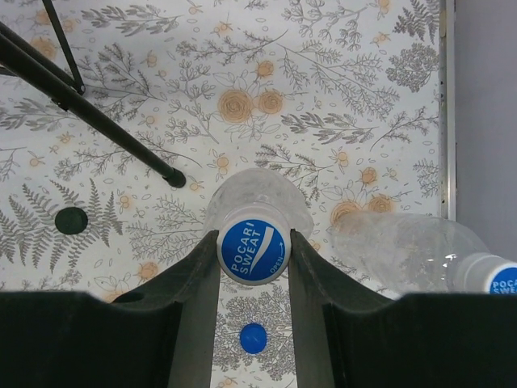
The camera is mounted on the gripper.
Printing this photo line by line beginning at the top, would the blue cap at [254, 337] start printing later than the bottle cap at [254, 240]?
yes
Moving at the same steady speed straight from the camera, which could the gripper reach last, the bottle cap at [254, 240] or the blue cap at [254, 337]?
the blue cap
